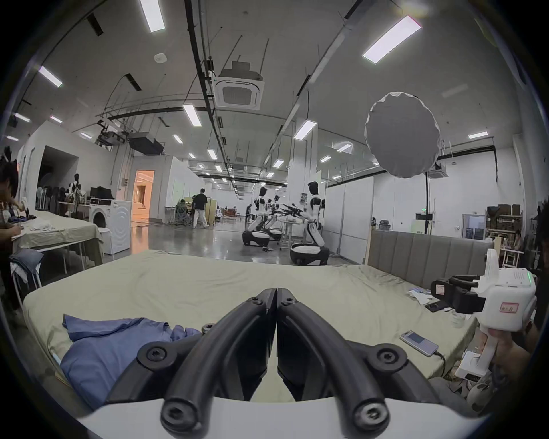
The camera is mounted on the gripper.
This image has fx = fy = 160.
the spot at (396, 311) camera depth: 0.52 metres.
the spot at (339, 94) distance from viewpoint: 4.20 metres.
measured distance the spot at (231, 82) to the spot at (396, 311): 3.76 metres.
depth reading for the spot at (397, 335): 0.36 metres.
